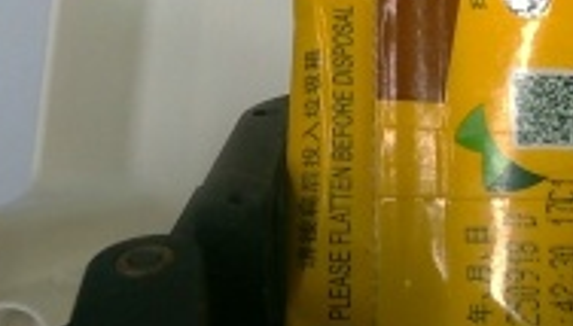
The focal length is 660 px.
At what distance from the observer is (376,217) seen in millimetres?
79

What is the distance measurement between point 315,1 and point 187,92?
139 millimetres

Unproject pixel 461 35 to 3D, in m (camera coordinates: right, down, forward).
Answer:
(0.022, -0.016, 0.080)

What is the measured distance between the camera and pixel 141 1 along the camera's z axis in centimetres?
22.5

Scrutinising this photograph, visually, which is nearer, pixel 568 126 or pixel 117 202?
pixel 568 126

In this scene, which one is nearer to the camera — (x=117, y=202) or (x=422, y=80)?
(x=422, y=80)

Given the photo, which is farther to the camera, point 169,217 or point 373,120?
point 169,217

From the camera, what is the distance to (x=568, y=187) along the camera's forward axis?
0.077 metres

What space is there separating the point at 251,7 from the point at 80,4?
0.051 metres

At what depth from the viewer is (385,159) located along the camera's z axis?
0.079m

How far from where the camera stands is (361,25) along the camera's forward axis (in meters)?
0.082

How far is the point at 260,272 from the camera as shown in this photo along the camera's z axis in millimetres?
72

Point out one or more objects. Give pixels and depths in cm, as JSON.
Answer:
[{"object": "carton", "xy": [446, 175], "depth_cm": 7.8}]

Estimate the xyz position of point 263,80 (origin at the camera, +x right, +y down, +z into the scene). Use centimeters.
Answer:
(-0.7, -2.7, 21.7)

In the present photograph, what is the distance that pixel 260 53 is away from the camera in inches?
8.56

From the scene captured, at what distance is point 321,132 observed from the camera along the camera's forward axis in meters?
0.083

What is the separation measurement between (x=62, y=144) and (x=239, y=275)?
0.144m

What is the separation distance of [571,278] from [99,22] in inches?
6.91
